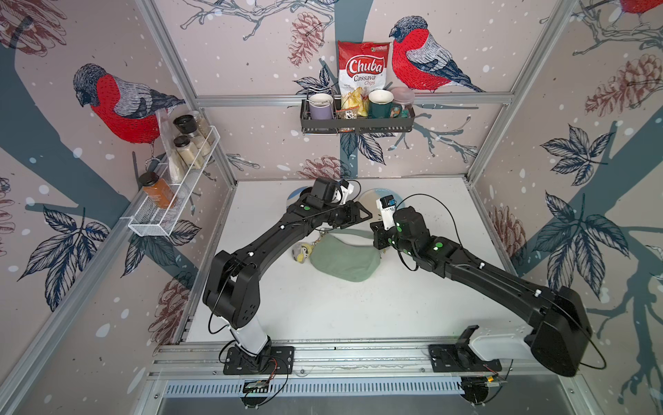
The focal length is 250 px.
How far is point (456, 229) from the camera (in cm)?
62.1
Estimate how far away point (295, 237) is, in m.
0.584
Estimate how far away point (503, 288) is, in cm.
46.8
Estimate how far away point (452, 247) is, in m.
0.569
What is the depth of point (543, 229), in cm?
84.8
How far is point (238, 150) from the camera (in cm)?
115.1
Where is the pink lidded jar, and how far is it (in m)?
(404, 97), 0.860 m
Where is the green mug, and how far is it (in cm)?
(381, 103), 81.2 cm
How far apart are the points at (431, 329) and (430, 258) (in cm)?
38.9
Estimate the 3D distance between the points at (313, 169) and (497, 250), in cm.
87.3
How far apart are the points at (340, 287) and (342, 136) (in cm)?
64.7
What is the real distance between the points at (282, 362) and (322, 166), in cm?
81.8
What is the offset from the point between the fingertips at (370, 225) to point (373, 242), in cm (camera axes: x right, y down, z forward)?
-0.1, 4.2, -7.9
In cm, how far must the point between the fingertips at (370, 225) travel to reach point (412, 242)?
22.2
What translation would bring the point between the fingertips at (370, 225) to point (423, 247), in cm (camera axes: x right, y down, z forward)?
10.6, 3.4, -19.4
